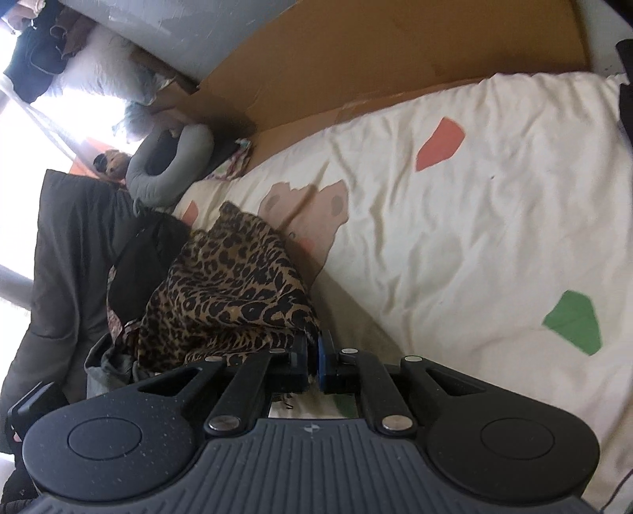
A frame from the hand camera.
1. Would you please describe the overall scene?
A black gripper reaches over a cream bedcover decorated with coloured patches and a bear-like face, with a leopard-print cloth lying near its tip. Dark fabric items, cushions and a plush toy are gathered on the left near a bright light. Brown cardboard runs along the far side, next to a grey surface.
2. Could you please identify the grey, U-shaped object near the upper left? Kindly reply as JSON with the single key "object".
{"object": "neck pillow"}
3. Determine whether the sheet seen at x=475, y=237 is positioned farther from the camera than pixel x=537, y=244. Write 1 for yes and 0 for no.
1
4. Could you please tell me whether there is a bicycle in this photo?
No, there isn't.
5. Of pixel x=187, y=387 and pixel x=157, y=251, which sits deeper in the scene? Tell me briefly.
I'd go with pixel x=157, y=251.
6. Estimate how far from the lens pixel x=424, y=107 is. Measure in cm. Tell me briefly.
The depth is 34.2 centimetres.
